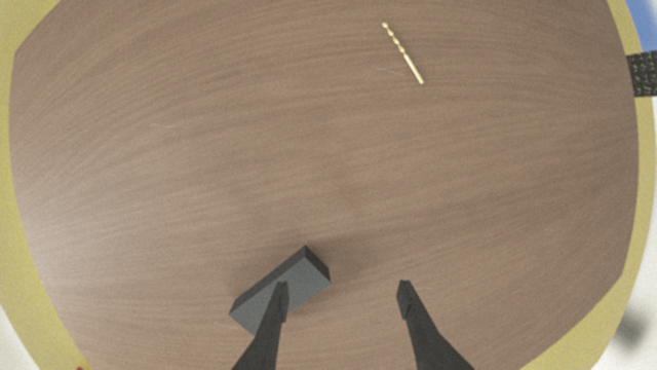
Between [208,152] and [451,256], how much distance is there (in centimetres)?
21.6

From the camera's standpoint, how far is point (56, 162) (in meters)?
0.15

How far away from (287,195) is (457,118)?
14.7 cm

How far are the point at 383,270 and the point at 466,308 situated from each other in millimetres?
115

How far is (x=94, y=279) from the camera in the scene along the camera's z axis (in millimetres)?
173

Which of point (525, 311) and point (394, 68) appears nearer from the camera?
point (394, 68)

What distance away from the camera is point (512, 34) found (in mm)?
168

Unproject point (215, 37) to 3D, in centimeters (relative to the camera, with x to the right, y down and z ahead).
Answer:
(-8.8, -11.4, 15.4)

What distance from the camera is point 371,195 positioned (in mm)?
180

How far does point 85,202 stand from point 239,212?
0.18 m

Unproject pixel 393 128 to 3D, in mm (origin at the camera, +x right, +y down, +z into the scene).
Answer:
(48, -41, 174)

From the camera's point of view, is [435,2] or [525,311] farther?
[525,311]

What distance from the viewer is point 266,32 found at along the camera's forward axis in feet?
0.51

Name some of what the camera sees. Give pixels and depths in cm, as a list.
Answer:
- block (301,283): 16.2 cm

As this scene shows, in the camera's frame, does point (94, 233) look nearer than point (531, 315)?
Yes

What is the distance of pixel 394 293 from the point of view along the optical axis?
0.19 m

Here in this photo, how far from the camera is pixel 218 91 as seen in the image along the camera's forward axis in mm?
161

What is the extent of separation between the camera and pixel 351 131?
172 mm
